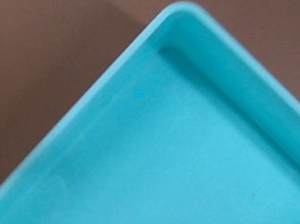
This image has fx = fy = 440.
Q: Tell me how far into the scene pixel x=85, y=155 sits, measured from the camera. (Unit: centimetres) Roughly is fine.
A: around 33 cm
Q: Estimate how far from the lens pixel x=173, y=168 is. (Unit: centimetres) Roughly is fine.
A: around 34 cm
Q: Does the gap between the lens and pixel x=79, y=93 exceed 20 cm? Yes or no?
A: yes
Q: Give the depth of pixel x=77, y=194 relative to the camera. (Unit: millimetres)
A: around 336 mm
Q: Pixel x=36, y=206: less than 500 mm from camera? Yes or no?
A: yes
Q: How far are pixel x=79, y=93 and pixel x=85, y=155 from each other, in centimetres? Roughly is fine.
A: around 5 cm
